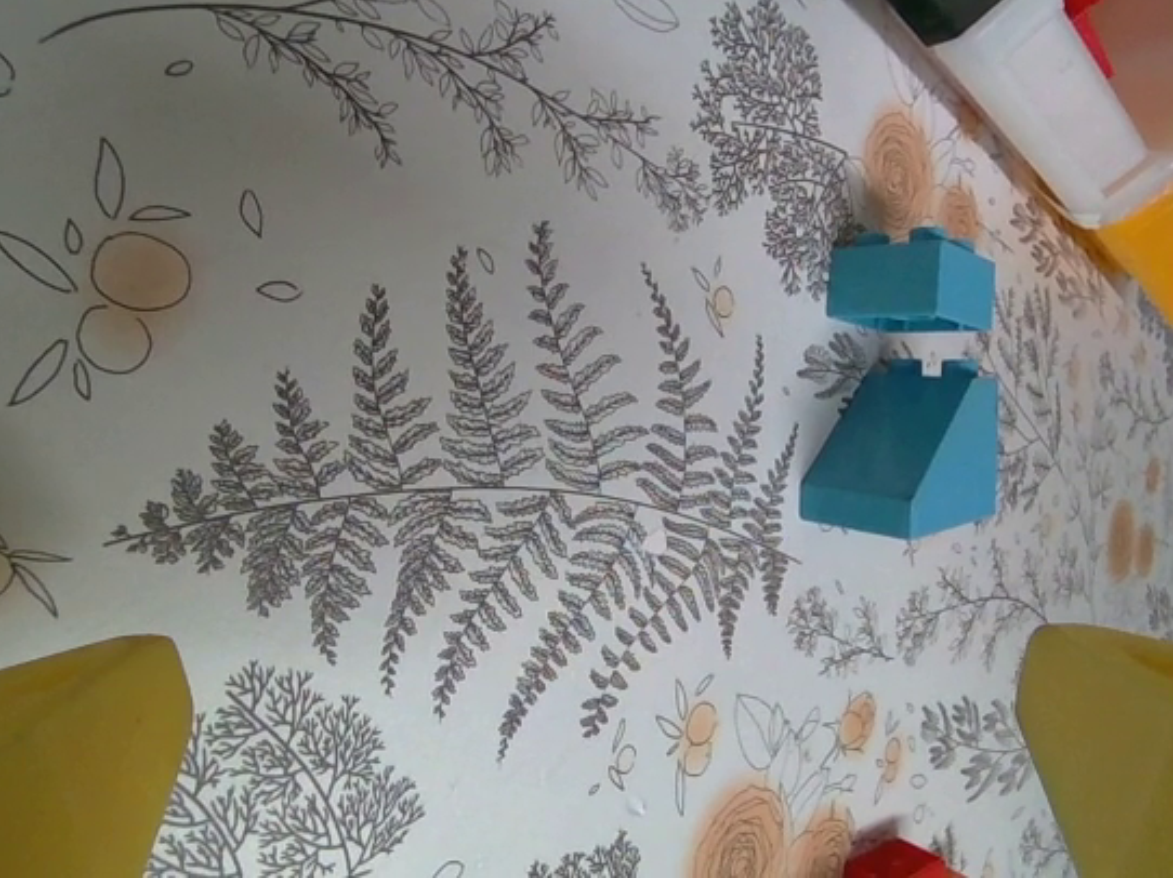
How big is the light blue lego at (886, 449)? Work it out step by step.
Actual span ~ 4.7 cm
Opposite edges: (821, 449), (996, 449)
Span in pixels = 996 - 821 = 175 px
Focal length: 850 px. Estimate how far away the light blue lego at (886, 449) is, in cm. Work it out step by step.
Distance = focal length * actual span / span in pixels = 850 * 4.7 / 175 = 22.8 cm
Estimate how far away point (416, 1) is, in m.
0.14
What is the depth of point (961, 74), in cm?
22.2
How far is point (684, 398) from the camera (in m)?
0.19
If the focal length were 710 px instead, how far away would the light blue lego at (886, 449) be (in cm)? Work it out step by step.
Distance = focal length * actual span / span in pixels = 710 * 4.7 / 175 = 19.1 cm
